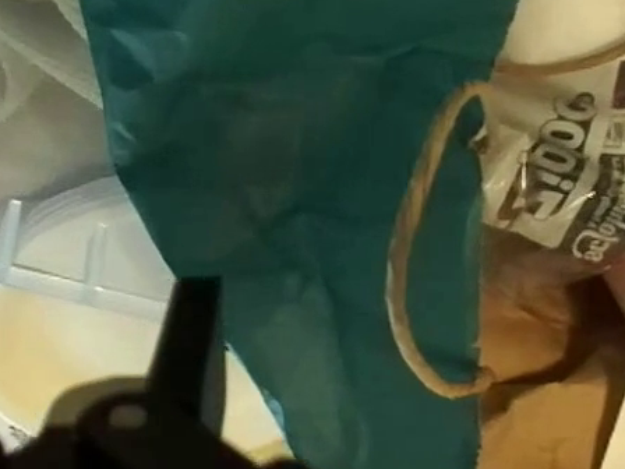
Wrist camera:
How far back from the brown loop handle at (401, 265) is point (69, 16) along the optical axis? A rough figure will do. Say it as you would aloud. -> seven inches
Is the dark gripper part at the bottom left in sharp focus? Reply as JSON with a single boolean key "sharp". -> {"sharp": false}
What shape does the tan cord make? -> It curves into a rounded, U-like loop.
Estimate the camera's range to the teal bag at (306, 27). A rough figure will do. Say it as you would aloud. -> twelve inches
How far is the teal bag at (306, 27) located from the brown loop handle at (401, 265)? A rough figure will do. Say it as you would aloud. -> three inches
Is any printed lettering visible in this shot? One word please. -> Yes
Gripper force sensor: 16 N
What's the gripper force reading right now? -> The gripper force sensor reads 16 N.
